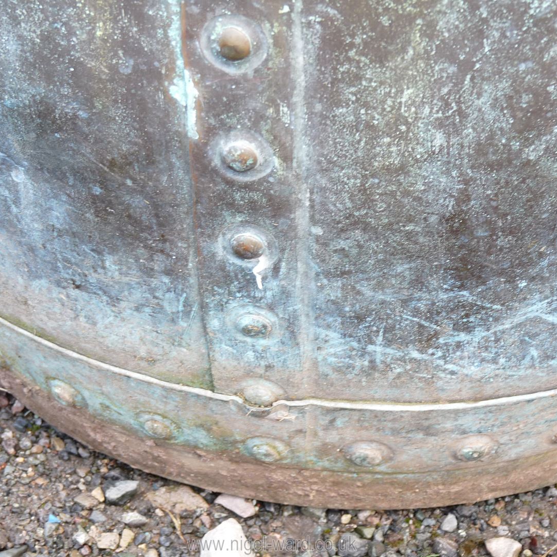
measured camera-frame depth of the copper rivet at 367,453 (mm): 632
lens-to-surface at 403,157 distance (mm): 521
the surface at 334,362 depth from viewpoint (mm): 591
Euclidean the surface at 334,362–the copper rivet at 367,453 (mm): 69
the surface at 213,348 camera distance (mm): 598
